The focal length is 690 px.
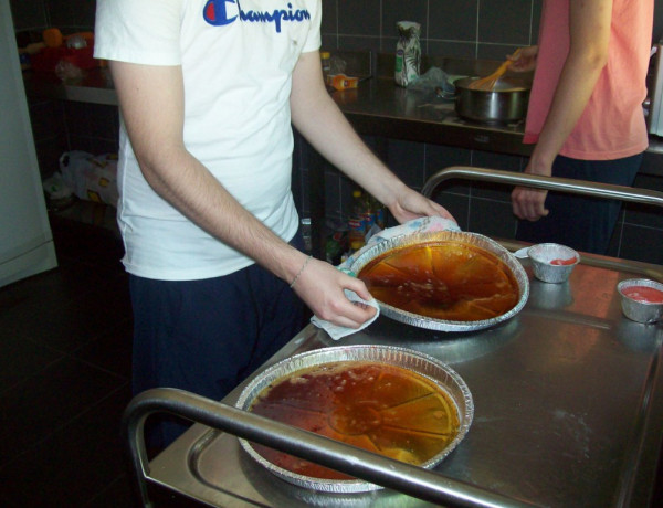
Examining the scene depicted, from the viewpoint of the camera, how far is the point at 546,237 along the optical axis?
1.90 meters

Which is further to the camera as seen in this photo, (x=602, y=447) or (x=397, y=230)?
(x=397, y=230)

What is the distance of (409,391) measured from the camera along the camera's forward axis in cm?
97

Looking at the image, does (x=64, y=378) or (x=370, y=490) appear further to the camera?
(x=64, y=378)

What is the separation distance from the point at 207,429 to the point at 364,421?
0.21 meters

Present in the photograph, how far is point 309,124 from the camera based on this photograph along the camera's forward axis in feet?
4.80

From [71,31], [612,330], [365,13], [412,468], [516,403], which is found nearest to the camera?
[412,468]

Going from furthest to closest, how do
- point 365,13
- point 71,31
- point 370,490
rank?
point 71,31 > point 365,13 > point 370,490

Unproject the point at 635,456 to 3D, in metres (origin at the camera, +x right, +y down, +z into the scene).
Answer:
(0.38, 0.25, 0.86)

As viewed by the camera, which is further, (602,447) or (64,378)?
(64,378)

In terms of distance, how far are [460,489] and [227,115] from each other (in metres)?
0.81

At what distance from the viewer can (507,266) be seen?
1.27m

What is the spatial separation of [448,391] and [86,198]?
298 centimetres

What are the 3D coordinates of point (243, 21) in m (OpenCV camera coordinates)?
(-0.15, -0.40, 1.18)

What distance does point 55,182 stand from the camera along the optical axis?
3551 millimetres

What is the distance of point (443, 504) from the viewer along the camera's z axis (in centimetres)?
64

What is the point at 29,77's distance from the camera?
10.2 feet

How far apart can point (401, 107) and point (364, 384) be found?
1712 millimetres

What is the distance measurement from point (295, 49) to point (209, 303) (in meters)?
0.52

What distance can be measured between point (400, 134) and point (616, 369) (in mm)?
1497

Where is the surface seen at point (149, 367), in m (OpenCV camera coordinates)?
(-0.37, 0.23, 1.40)

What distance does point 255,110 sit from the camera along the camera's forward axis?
1.27m

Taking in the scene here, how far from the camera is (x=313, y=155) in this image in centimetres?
263
